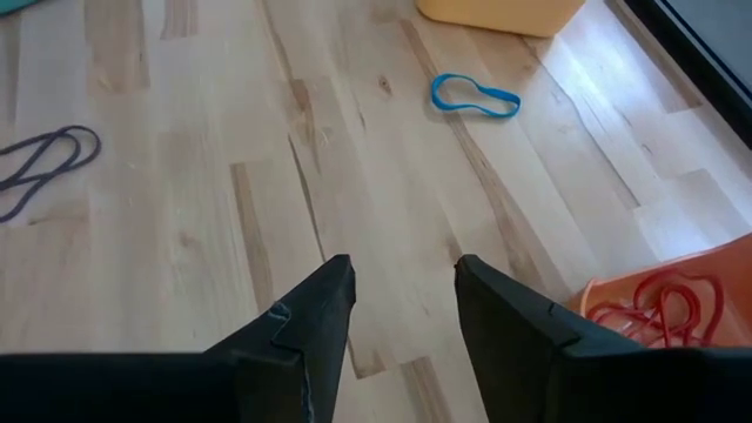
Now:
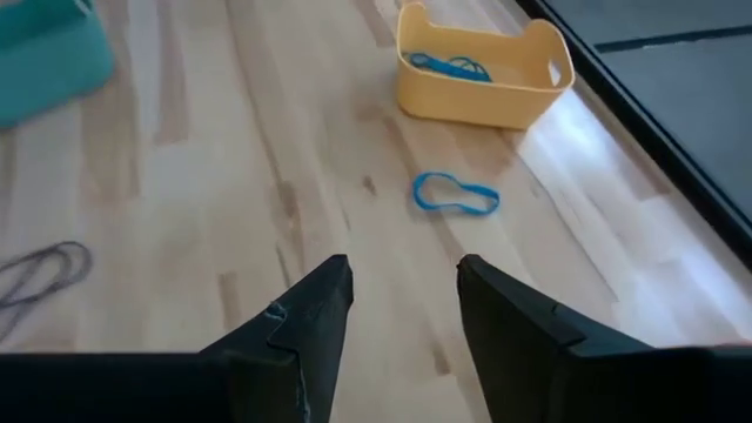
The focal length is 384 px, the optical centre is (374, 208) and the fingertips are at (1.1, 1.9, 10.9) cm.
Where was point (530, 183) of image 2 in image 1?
[552, 90]
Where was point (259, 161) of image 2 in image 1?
[269, 58]
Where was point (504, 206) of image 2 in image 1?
[525, 110]
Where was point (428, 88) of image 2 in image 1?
out of view
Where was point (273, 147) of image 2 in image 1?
[284, 44]
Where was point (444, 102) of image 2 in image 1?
[464, 7]
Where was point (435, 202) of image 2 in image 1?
[453, 103]
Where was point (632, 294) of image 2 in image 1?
[656, 202]
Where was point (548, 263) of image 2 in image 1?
[569, 168]
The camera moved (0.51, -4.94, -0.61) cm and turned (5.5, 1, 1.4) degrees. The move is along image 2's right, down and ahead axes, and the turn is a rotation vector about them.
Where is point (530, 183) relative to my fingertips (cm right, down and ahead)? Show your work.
Match in image 1: (552, 90)
Lens distortion: small
Without the rotation = (552, 90) rotated by (-5.5, -1, -1.4) degrees = (537, 126)
Disparity in y = 126 - 183 = -57 px
Pixels from centre = 126 - 208 = -82 px
Depth = (focal length * move down - pixels from centre * move ahead) / disparity = (384 * (-4.94) - (-82) * (-0.61)) / (-57) = (-1896.96 - 50.02) / (-57) = -1946.98 / (-57) = 34.2 cm
Right of the camera = (x - centre x) * depth / focal length = (530 - 374) * 34.2 / 384 = 13.9 cm
Down from the camera = (y - centre y) * depth / focal length = (183 - 208) * 34.2 / 384 = -2.2 cm
From the fingertips = (right, down, depth) - fingertips = (13.9, -2.2, 34.2) - (1.1, 1.9, 10.9) = (12.8, -4.1, 23.3) cm
Between the fingers? no
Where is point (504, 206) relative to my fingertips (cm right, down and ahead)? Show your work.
Match in image 1: (525, 110)
Lens distortion: small
Without the rotation = (525, 110) rotated by (-5.5, -1, -1.4) degrees = (512, 145)
Disparity in y = 145 - 206 = -61 px
Pixels from centre = 145 - 208 = -63 px
Depth = (focal length * move down - pixels from centre * move ahead) / disparity = (384 * (-4.94) - (-63) * (-0.61)) / (-61) = (-1896.96 - 38.43) / (-61) = -1935.39 / (-61) = 31.7 cm
Right of the camera = (x - centre x) * depth / focal length = (504 - 374) * 31.7 / 384 = 10.7 cm
Down from the camera = (y - centre y) * depth / focal length = (206 - 208) * 31.7 / 384 = -0.2 cm
From the fingertips = (right, down, depth) - fingertips = (10.7, -0.2, 31.7) - (1.1, 1.9, 10.9) = (9.6, -2.1, 20.8) cm
Between the fingers? no
